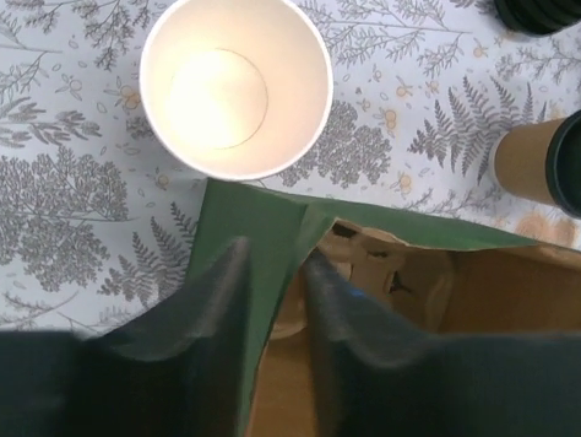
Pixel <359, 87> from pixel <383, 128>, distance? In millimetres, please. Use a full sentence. The direct distance between pixel <359, 87> and pixel <383, 128> works out to 41 mm.
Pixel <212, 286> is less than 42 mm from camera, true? No
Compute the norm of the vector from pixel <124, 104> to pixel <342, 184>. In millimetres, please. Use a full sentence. A straight line from pixel <124, 104> to pixel <342, 184> would be 190 mm long.
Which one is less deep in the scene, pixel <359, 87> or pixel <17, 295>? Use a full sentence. Of pixel <17, 295> and pixel <359, 87>, the one nearer the lens is pixel <17, 295>.
